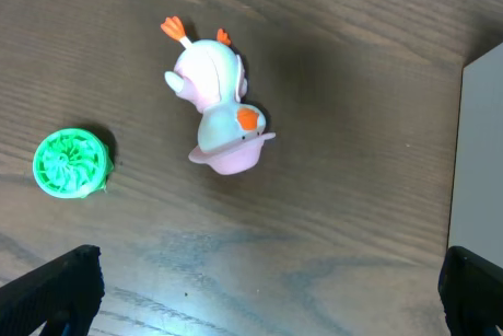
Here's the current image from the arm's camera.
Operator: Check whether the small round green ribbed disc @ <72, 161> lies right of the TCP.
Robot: No.
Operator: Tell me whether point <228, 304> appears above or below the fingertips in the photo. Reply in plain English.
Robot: Point <228, 304> appears below the fingertips in the photo.
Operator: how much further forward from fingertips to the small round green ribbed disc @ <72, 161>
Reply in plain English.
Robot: Depth-wise, along the approach, the small round green ribbed disc @ <72, 161> lies in front of the fingers by 15.3 cm.
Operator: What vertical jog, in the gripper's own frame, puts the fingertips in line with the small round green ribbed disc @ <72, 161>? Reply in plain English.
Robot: In the gripper's own frame, the vertical correction needed to align with the small round green ribbed disc @ <72, 161> is 5.5 cm down.
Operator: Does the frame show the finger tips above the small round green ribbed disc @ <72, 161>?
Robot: No.
